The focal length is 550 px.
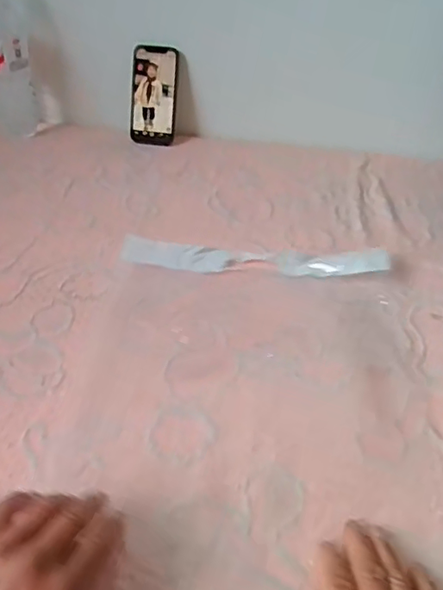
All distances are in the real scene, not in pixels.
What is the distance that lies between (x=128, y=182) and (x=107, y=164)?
0.064 meters

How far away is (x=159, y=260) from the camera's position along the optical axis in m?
0.637

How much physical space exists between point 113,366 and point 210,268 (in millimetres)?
180

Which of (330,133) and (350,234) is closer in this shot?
(350,234)

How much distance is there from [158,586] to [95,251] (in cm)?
39.9

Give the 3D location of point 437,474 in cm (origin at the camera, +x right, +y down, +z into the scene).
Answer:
(17.1, 14.2, 43.6)

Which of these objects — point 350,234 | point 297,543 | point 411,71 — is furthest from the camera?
point 411,71

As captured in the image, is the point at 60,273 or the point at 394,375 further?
the point at 60,273

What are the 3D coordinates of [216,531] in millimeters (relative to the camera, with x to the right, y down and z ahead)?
(-3, 169, 389)

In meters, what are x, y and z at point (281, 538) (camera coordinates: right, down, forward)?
(0.043, 0.173, 0.389)

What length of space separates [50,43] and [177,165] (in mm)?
312

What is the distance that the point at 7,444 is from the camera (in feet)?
1.446

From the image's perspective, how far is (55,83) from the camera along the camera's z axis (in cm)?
92.9

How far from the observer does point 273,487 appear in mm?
420

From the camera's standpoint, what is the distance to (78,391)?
0.486m

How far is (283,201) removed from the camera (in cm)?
77.7

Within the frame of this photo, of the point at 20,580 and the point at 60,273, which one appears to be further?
the point at 60,273

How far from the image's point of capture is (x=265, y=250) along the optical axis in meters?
0.678

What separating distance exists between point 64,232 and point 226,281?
0.725 feet

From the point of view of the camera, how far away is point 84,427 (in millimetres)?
452

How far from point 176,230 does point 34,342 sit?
0.242 m

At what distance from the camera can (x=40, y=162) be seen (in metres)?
0.824

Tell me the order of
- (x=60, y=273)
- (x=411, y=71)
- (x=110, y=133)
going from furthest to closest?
(x=411, y=71)
(x=110, y=133)
(x=60, y=273)
